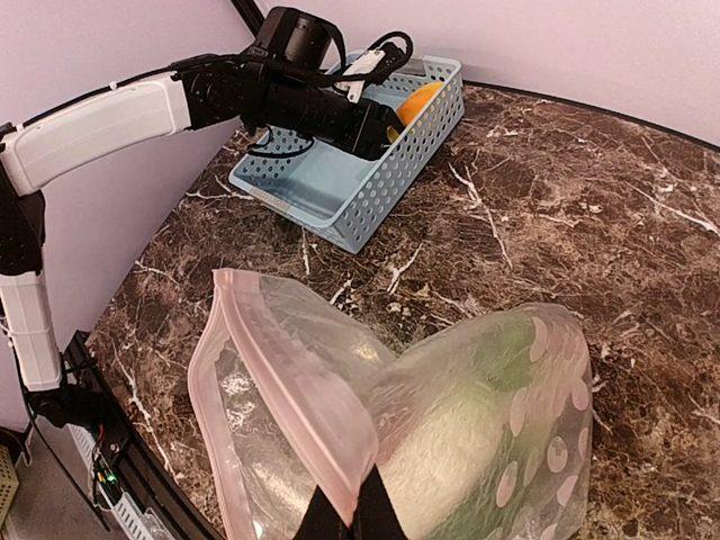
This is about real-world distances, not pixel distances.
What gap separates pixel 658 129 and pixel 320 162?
1.619ft

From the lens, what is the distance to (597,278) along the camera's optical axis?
33.7 cm

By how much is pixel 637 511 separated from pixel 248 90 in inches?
20.45

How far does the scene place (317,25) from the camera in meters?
0.324

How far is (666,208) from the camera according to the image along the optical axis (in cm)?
33.3

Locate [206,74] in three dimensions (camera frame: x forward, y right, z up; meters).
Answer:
(0.295, -0.127, 0.173)

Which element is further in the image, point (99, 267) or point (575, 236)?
point (99, 267)

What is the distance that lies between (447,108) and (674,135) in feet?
1.053

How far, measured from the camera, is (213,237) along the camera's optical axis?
22.87 inches

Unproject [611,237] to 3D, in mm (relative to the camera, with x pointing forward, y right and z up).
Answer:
(348, 282, 35)

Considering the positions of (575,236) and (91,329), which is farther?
(91,329)

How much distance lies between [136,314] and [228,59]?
1.479 feet

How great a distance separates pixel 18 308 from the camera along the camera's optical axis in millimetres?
313

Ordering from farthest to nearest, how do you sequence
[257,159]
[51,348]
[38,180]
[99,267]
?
1. [99,267]
2. [257,159]
3. [51,348]
4. [38,180]

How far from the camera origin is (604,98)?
0.430 meters

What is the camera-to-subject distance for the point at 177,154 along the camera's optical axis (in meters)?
0.686

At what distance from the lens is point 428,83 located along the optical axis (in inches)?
18.80
